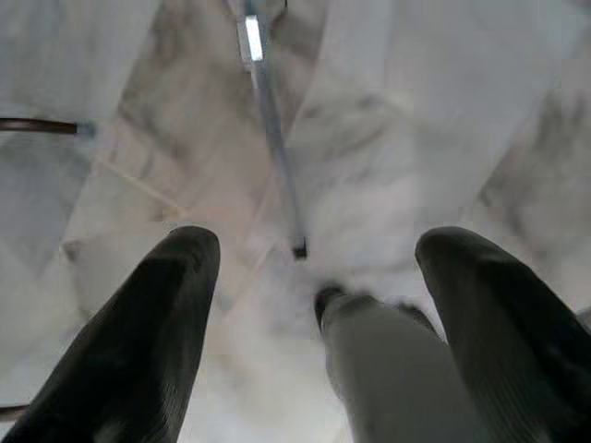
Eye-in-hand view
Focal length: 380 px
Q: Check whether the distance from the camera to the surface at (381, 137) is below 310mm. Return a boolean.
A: False
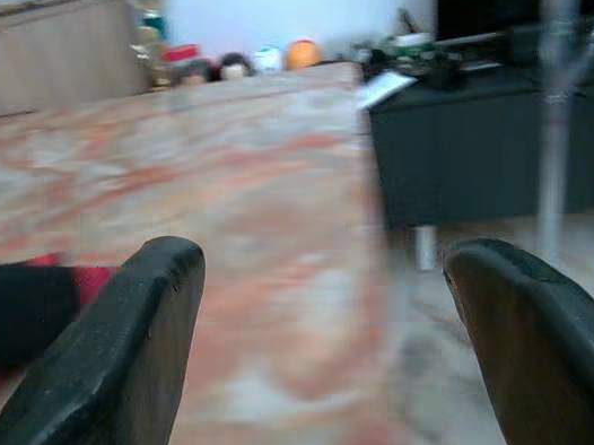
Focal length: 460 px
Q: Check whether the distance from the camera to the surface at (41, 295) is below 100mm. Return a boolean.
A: False
